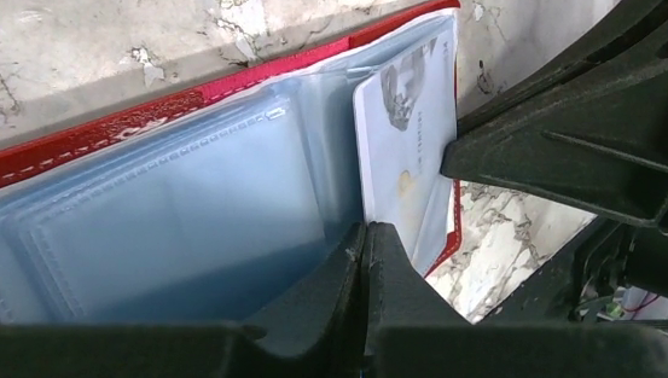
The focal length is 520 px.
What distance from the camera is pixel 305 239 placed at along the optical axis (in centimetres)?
14.6

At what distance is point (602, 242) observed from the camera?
350mm

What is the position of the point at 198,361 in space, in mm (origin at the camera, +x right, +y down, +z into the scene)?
(-8, 11, 33)

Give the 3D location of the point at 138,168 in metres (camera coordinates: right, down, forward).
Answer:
(-0.039, -0.004, 0.110)

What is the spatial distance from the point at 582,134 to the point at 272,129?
0.357ft

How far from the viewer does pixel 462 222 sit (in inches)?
8.75

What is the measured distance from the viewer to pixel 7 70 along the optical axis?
0.319ft

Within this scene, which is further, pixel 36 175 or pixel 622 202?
pixel 622 202

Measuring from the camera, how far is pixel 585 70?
0.169m

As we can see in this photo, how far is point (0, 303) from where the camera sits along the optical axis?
10.0 cm

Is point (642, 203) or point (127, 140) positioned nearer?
point (127, 140)

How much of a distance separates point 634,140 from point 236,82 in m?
0.135

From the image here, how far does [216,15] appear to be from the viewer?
120mm

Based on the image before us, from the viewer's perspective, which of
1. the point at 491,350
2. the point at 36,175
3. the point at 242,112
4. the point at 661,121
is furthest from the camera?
the point at 661,121

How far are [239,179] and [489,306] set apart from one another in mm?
182

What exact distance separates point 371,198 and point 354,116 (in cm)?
2.4

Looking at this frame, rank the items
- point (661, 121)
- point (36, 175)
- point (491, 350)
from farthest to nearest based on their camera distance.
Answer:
1. point (661, 121)
2. point (36, 175)
3. point (491, 350)

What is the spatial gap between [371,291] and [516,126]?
10.1cm

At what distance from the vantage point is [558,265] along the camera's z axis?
12.74 inches

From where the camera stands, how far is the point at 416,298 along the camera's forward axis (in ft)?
0.288

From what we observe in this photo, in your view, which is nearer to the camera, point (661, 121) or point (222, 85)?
point (222, 85)

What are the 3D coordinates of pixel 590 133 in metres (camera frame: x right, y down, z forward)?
(0.088, -0.019, 0.171)

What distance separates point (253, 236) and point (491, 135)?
0.288 feet
